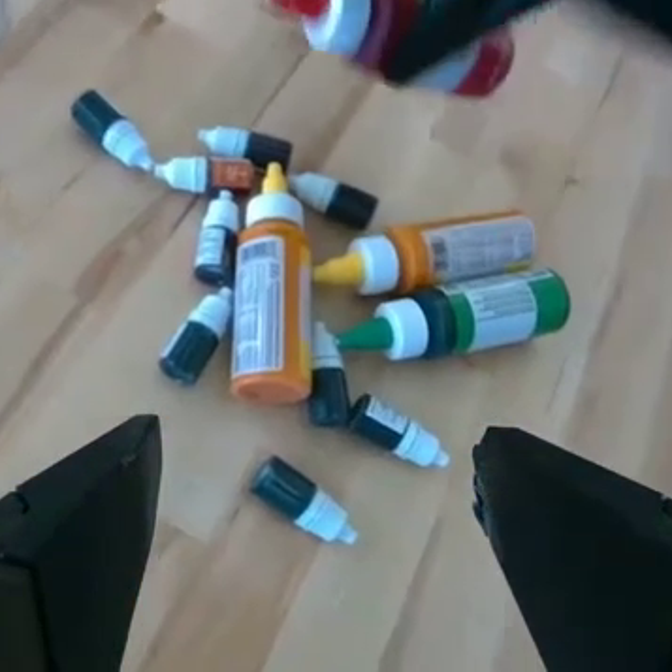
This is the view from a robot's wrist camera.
> Tell me how wide the orange bottle at pixel (270, 364) is. (Unit: metres) Round it.
roughly 0.03 m
